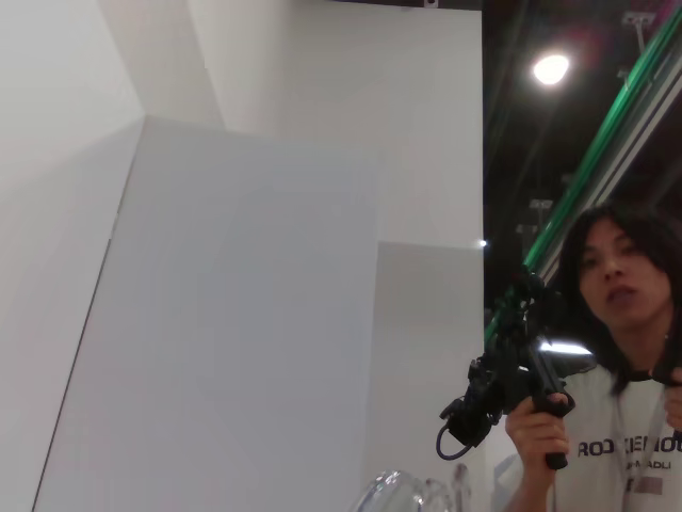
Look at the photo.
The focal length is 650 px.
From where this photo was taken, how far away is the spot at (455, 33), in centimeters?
245.1 centimeters

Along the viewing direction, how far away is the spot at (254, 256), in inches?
37.4 inches

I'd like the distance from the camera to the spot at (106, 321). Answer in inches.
35.0 inches

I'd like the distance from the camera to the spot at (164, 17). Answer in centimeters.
117.4 centimeters

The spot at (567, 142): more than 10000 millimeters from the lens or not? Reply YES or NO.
NO

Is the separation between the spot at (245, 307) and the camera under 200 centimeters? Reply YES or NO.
YES

